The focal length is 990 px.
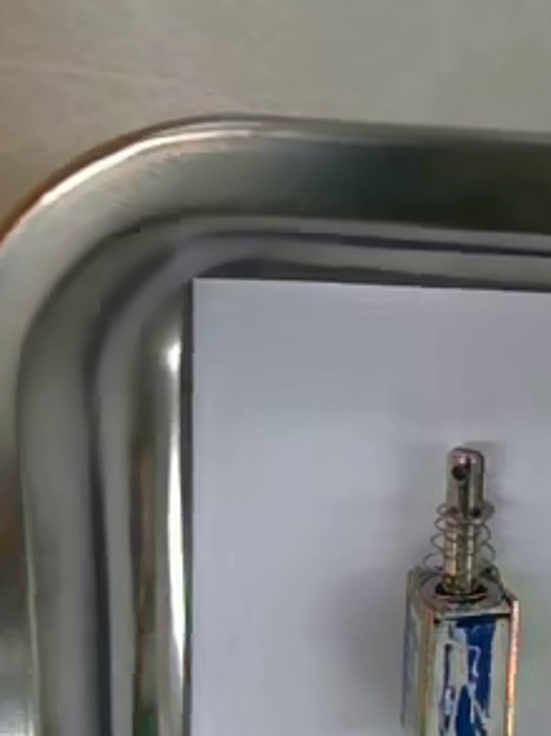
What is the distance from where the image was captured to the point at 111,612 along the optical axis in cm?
15.6

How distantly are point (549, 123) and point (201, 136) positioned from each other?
56mm

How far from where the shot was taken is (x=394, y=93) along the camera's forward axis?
5.71 inches

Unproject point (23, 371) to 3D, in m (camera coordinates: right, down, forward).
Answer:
(-0.032, 0.000, 0.130)

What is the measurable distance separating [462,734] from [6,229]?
105 millimetres

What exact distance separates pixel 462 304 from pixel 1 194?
72 mm

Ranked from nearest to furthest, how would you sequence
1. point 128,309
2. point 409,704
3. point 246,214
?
point 246,214 → point 128,309 → point 409,704

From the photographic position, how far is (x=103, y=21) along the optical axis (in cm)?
14.5

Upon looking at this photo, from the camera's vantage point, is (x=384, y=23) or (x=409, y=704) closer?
(x=384, y=23)

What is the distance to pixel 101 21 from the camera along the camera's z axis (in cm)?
14.5

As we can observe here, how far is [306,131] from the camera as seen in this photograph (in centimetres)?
12.0

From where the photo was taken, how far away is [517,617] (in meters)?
0.155

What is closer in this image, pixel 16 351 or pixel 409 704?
pixel 16 351

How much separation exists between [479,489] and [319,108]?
6.5 cm

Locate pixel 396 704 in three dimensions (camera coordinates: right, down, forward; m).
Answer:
(0.022, 0.060, 0.173)

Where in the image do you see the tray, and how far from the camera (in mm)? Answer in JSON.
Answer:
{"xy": [532, 181], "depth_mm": 118}

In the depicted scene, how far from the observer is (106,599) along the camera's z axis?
15.4 centimetres

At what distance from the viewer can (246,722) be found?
17.5cm
